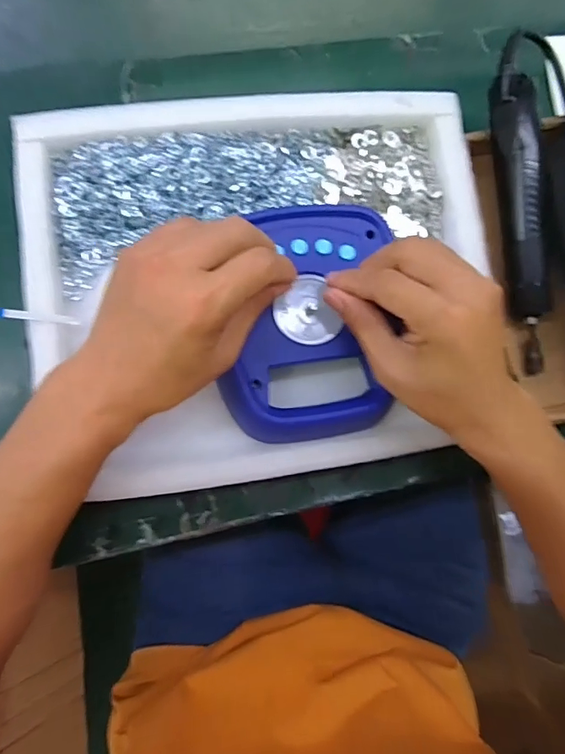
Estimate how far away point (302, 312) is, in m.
0.349
